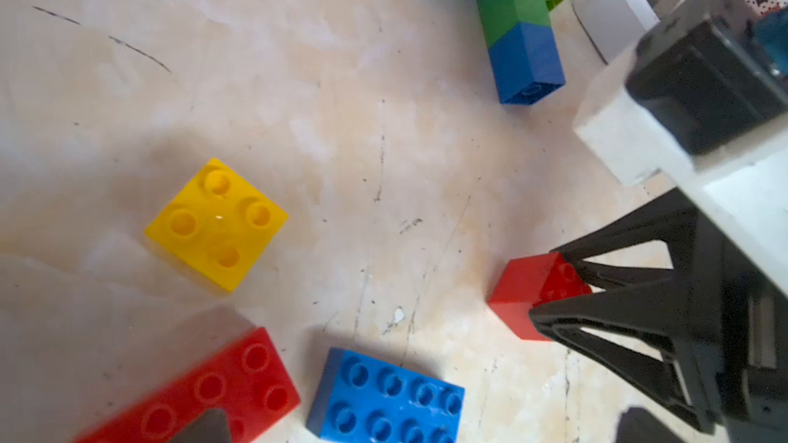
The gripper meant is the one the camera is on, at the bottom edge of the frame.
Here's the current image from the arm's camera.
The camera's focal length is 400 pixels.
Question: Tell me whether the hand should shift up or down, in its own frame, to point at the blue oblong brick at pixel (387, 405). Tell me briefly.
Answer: Shift down.

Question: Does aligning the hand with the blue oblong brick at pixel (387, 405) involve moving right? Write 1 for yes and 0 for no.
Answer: 0

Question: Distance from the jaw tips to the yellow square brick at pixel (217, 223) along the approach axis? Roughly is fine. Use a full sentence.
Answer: The forward offset of the yellow square brick at pixel (217, 223) from the gripper's fingertips along the approach axis is 5 centimeters.

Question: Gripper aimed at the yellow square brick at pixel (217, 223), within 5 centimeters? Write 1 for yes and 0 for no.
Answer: 0

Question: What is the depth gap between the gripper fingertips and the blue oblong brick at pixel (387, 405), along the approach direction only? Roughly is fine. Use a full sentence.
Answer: The axial distance from the jaws to the blue oblong brick at pixel (387, 405) is 5 centimeters.

